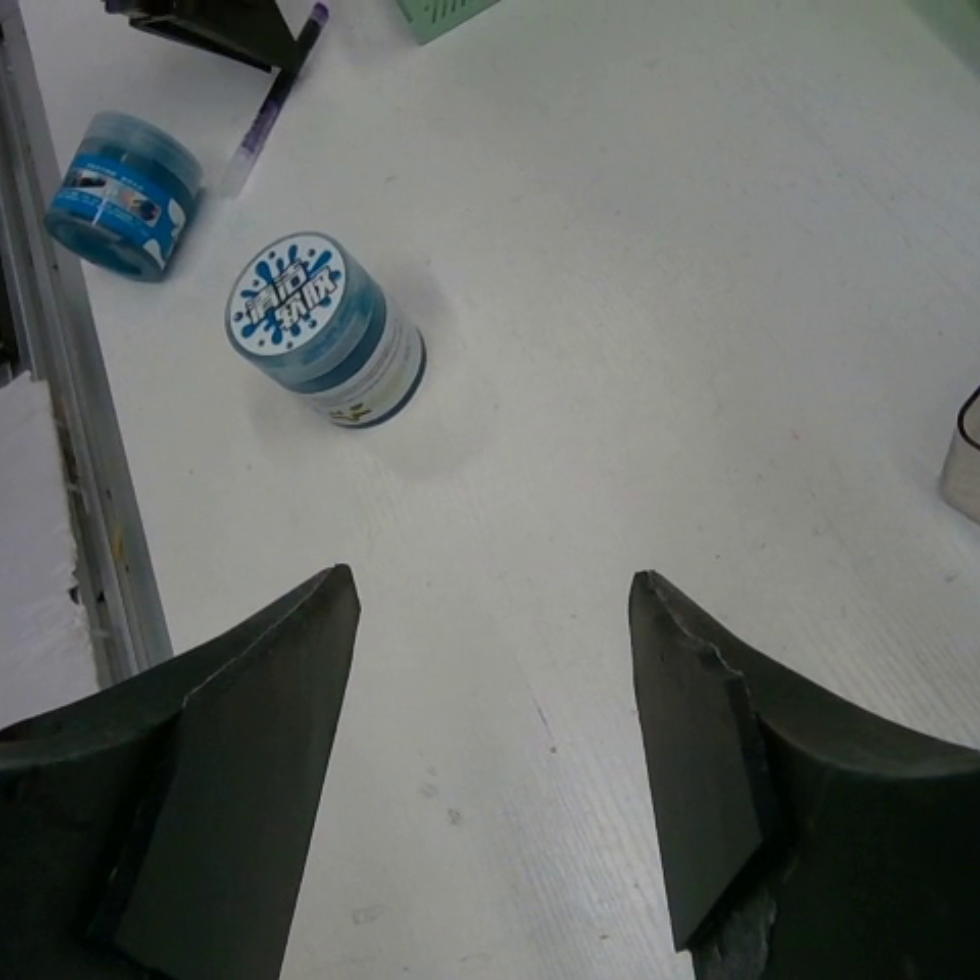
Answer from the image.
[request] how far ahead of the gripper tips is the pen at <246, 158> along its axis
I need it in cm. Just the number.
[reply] 38.9
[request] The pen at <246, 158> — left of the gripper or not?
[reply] yes
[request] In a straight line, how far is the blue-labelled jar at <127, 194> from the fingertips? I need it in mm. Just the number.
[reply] 401
